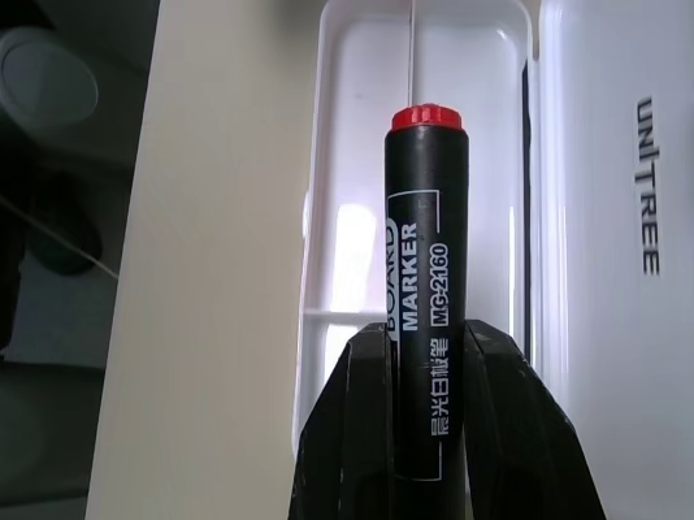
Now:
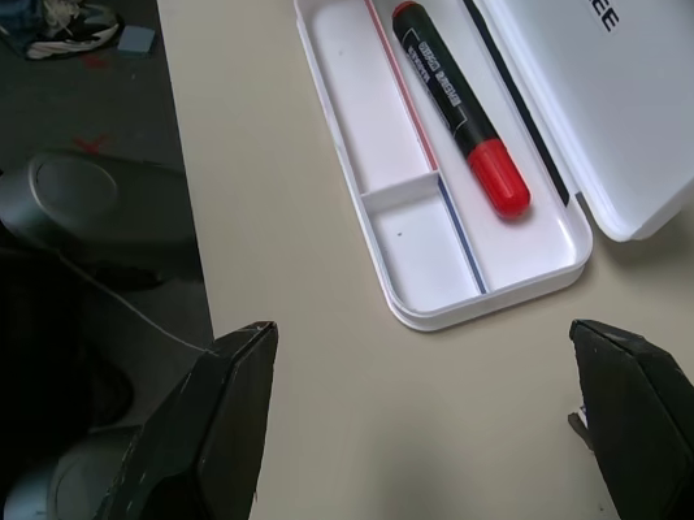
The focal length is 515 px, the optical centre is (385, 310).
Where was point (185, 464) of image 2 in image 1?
on the gripper
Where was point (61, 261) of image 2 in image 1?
[15, 162]
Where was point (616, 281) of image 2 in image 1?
hidden
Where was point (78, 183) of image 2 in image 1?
[53, 83]
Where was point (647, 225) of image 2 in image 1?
hidden
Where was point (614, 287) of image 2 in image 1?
hidden
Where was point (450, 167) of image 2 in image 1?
hidden
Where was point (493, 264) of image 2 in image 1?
hidden
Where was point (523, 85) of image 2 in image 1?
[540, 239]
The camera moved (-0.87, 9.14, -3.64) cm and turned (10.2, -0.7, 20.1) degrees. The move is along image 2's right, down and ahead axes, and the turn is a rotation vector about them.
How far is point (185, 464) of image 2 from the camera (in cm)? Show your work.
In image 1: it moves with the camera, so can't triangulate
Estimated depth ≈ 7.5 cm
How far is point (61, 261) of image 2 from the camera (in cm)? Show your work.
In image 1: (15, 162)
Lens distortion: small
Corrected for the turn = (15, 162) rotated by (-10.2, 0.7, -20.1) degrees = (17, 387)
Shift in y = 387 - 261 = 126 px
Pixels from centre = 387 - 310 = 77 px
Depth = (focal length · move down - pixels from centre · move ahead) / shift = (515 · 9.14 - 77 · (-3.64)) / 126 = (4707.1 - (-280.28)) / 126 = 4987.38 / 126 = 39.6 cm
